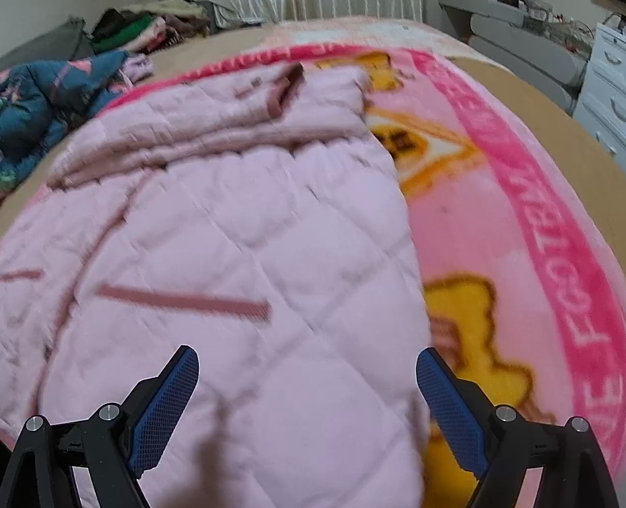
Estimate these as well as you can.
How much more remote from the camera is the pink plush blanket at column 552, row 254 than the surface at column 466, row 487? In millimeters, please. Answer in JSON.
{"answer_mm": 94}
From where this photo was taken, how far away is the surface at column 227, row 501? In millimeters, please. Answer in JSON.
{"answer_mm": 98}
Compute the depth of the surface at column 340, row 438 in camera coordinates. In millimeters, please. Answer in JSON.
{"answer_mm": 116}
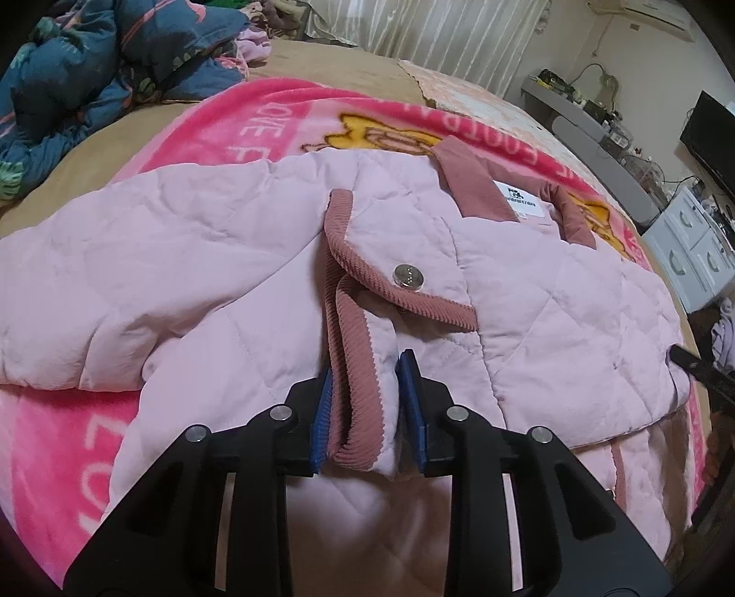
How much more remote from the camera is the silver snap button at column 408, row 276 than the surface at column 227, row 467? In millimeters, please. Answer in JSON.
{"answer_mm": 66}
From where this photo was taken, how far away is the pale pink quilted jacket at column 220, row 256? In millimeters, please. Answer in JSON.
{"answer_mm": 125}
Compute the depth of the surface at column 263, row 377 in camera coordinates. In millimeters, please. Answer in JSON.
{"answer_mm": 101}
